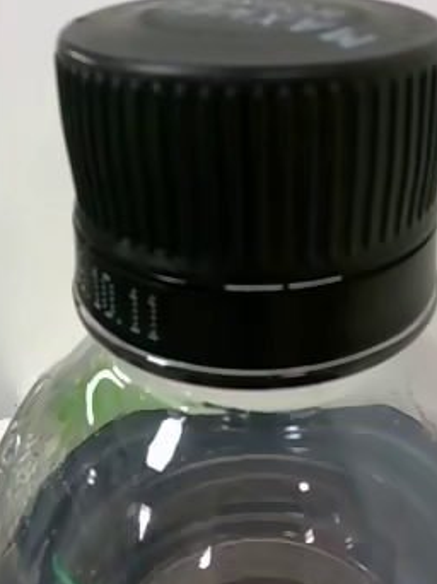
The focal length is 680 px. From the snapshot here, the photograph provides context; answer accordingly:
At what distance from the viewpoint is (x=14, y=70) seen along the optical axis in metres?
0.730

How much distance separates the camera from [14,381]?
99.2 cm

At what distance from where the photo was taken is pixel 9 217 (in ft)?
2.758

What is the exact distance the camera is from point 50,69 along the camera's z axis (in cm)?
67.7

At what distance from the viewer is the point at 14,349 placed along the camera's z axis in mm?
954
